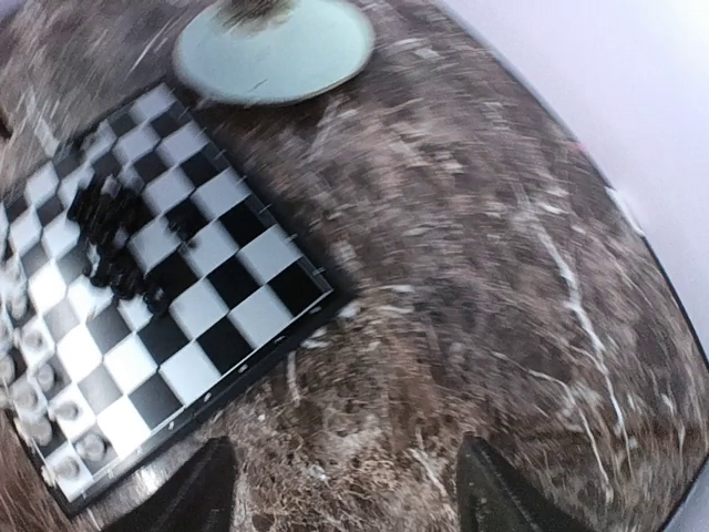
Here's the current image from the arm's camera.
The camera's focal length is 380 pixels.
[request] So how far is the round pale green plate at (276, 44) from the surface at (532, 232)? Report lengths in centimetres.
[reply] 31.5cm.
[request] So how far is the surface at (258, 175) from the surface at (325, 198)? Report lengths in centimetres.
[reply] 5.9cm.
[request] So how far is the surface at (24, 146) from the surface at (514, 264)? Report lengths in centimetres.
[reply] 49.9cm.
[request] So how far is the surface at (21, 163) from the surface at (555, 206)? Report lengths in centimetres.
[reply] 54.3cm.
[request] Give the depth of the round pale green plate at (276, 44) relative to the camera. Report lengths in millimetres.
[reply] 345mm.
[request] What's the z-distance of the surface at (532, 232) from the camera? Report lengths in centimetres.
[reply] 31.8cm.
